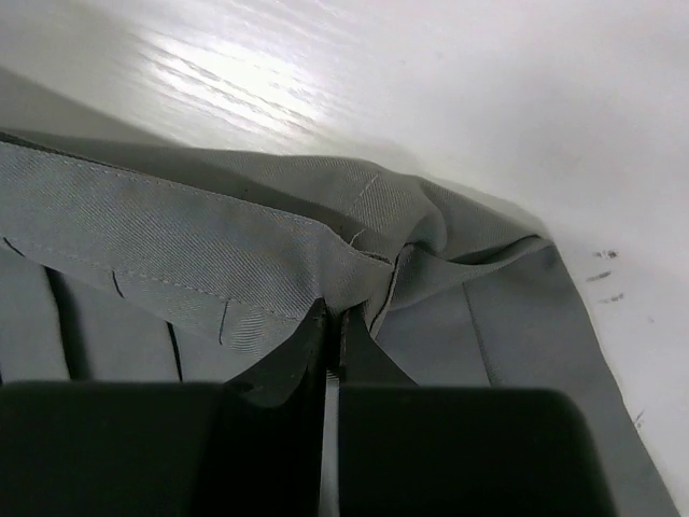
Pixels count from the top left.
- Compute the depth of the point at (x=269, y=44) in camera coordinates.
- 170mm
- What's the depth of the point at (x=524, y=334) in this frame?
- 196mm
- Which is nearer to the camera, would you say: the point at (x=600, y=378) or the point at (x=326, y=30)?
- The point at (x=326, y=30)
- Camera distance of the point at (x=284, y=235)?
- 161mm
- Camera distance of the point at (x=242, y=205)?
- 166mm
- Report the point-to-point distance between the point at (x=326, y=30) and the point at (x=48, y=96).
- 123mm
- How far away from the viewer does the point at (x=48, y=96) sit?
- 179mm
